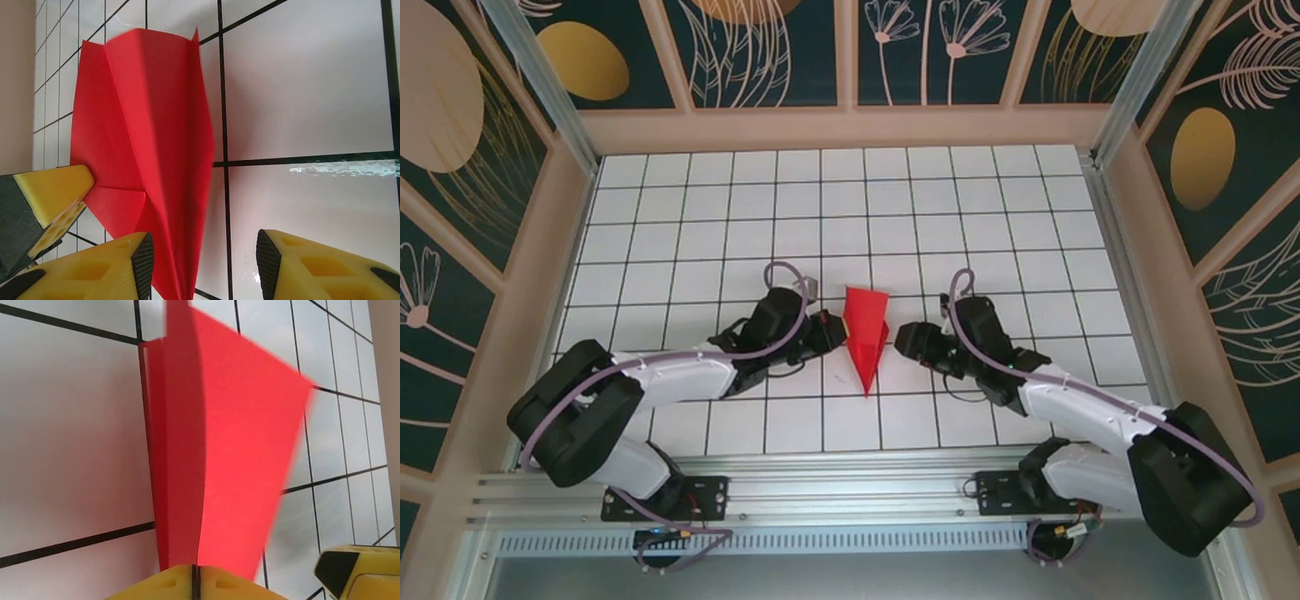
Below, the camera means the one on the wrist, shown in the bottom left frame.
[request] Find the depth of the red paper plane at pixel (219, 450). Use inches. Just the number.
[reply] 4.9
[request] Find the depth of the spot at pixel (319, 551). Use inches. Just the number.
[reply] 13.0
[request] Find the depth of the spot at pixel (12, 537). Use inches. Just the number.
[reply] 5.0
